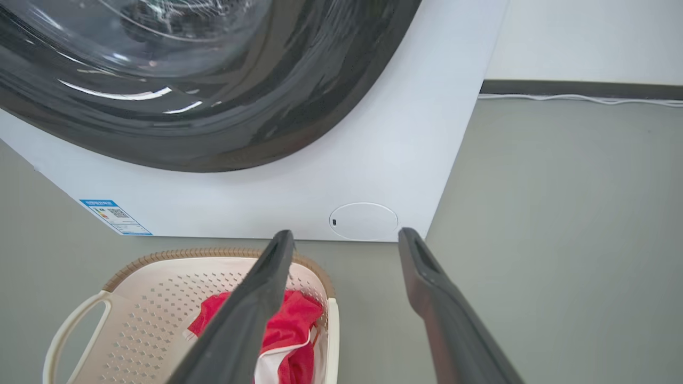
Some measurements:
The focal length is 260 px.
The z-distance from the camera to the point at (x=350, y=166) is 29.6 cm.
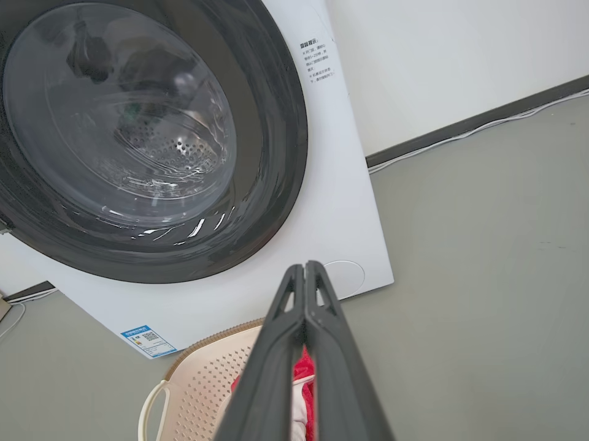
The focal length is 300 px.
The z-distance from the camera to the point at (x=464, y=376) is 42.5 cm.
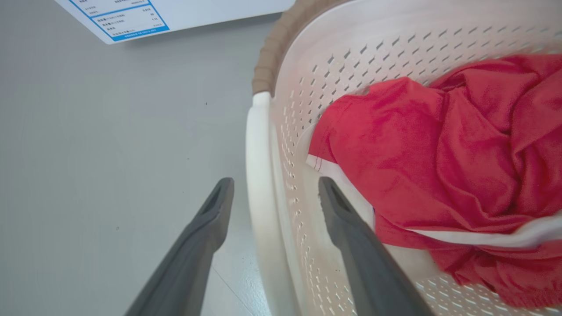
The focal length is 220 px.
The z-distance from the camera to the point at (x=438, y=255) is 17.9 cm.
